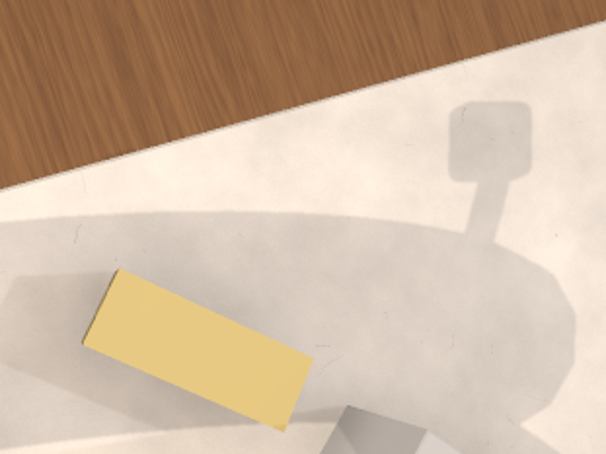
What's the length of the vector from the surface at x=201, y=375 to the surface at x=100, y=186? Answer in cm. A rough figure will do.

They're about 10 cm apart.

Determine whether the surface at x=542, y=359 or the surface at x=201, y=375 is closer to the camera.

The surface at x=201, y=375 is nearer the lens.

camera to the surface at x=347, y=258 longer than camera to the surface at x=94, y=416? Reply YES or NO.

YES

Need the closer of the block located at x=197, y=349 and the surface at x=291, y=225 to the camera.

It looks like the block located at x=197, y=349 is nearer.

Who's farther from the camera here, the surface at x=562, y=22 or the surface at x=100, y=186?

That would be the surface at x=562, y=22.

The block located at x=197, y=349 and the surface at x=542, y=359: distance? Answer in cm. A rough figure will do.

approx 21 cm

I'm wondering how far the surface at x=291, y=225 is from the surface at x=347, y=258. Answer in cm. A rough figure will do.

I get 4 cm.

